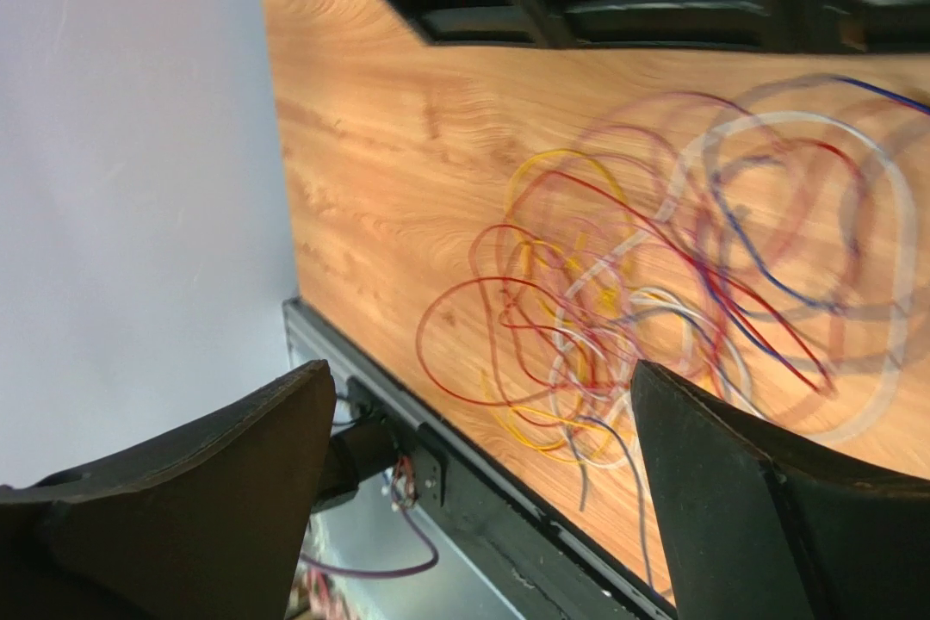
<question>From fingertips to the black divided tray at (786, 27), what's the distance? Tell me briefly.</question>
<answer>About 16.5 cm from the black divided tray.</answer>
